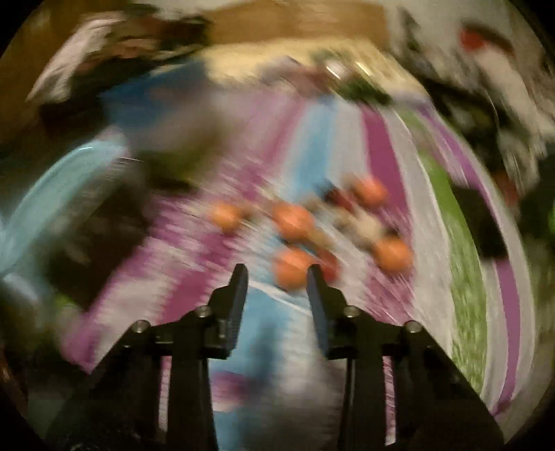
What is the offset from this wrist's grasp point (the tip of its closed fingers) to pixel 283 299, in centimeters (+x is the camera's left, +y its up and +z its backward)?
(-0.8, -3.7, -6.0)

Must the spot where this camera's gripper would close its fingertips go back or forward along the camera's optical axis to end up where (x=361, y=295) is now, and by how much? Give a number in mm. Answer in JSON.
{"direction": "forward", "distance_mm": 57}

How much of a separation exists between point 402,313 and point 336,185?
0.193 meters

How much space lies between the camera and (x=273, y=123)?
1.481 ft

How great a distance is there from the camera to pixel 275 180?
1.022ft

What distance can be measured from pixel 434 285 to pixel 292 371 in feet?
0.555

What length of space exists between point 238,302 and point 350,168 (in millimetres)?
294

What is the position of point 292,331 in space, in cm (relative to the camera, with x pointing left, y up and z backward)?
(-1.6, -9.5, -16.5)

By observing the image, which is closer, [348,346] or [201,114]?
[348,346]

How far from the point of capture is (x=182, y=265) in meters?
0.230

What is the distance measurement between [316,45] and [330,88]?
72.8cm

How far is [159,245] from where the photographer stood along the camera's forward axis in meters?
0.253

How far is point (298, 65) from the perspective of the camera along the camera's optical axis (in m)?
0.616

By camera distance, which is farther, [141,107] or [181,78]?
[181,78]

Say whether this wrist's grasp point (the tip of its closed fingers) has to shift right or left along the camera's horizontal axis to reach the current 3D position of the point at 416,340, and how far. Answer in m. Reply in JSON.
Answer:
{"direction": "right", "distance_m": 0.051}

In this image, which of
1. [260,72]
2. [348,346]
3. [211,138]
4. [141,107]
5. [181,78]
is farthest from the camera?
[260,72]

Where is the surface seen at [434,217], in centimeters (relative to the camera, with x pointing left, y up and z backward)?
(-22.0, 0.5, -23.1)

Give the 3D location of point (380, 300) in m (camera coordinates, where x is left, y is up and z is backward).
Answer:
(-0.104, -0.078, -0.179)

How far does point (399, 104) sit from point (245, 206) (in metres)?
0.589

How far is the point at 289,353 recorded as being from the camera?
0.501ft

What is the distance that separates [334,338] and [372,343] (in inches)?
0.61

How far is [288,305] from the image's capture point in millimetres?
183

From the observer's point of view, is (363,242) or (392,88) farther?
(392,88)

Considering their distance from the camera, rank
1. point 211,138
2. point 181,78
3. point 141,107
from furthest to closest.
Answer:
point 211,138
point 181,78
point 141,107

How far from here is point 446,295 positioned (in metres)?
0.162

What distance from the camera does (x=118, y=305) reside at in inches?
7.08

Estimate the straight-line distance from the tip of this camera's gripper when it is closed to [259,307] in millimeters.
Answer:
73
